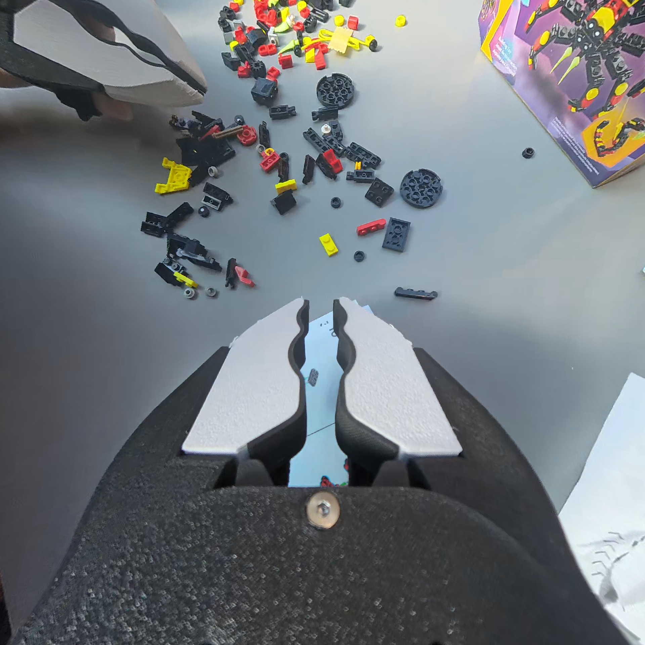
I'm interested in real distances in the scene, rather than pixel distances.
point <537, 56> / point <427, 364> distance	10.7 inches
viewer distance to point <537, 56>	7.9 inches
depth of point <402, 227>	8.1 inches
